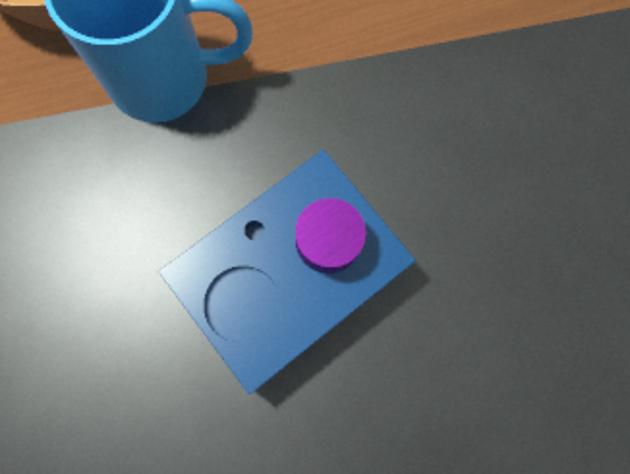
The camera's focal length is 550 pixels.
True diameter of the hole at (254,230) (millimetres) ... 12 mm
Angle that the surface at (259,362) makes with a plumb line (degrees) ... 90 degrees
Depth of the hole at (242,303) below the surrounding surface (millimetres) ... 6 mm
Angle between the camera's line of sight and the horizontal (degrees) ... 78 degrees
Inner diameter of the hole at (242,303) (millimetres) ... 45 mm
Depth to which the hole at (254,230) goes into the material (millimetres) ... 12 mm
